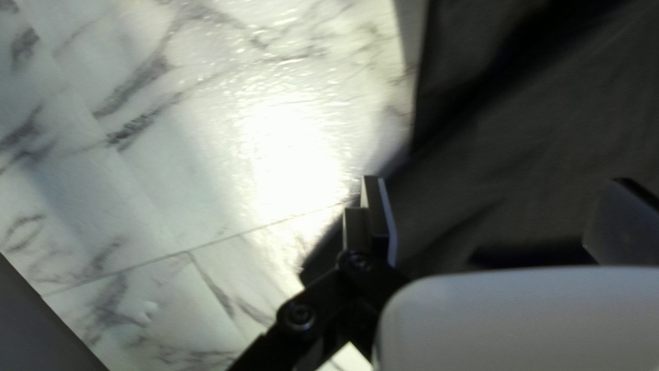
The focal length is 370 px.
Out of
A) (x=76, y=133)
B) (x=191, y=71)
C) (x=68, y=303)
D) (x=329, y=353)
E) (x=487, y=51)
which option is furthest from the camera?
(x=68, y=303)

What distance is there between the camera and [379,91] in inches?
9.25

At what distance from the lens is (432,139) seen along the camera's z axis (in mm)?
244

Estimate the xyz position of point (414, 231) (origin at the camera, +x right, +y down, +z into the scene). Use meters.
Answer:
(0.058, 0.025, 0.264)

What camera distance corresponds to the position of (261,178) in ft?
0.88

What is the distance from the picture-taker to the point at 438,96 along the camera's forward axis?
23.0 cm

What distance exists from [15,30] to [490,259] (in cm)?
35.4

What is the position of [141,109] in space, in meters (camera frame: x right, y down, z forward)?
(-0.127, -0.058, 0.252)

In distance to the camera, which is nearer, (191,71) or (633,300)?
(633,300)

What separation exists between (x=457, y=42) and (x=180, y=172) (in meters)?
0.20

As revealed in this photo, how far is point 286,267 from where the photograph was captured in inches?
11.88

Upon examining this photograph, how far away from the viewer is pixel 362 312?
0.11 meters

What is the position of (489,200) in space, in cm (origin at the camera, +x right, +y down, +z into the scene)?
(10.7, 0.3, 25.4)

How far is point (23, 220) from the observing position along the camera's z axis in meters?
0.30

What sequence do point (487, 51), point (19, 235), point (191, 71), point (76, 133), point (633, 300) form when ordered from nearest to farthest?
point (633, 300) < point (487, 51) < point (191, 71) < point (76, 133) < point (19, 235)

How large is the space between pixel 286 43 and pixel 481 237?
0.19 meters

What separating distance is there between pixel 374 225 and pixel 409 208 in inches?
5.68

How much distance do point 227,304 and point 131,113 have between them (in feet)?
0.56

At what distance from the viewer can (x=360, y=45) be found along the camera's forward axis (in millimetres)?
224

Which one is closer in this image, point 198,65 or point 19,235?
point 198,65

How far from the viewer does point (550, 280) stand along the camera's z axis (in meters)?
0.08

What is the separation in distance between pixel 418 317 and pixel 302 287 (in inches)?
9.62
